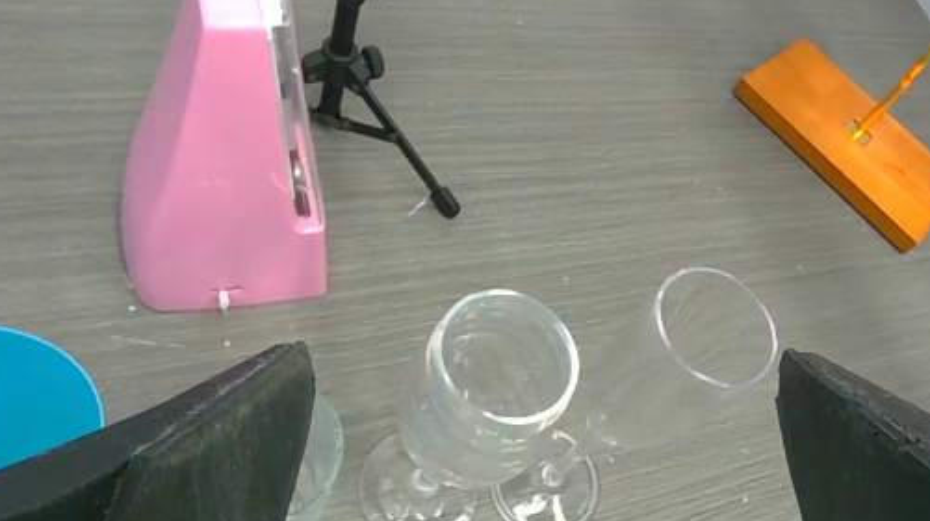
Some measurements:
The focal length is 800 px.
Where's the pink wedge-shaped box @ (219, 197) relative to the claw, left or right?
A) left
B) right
A
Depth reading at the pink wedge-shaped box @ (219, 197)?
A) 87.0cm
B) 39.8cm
B
